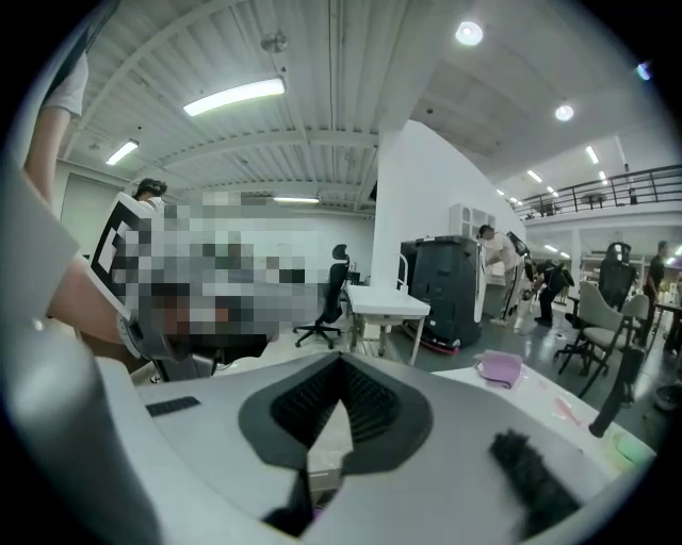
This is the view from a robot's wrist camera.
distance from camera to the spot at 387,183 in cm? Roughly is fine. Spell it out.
one hundred fifty-four centimetres
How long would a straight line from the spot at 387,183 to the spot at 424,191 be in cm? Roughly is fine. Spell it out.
one hundred eighteen centimetres
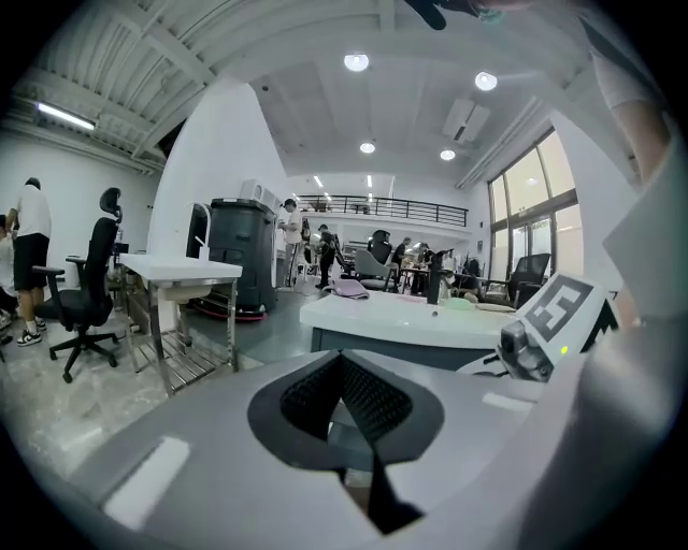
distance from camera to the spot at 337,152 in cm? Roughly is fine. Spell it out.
five hundred eighty-eight centimetres
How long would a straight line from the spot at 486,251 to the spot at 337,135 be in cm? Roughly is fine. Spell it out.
six hundred ninety-one centimetres
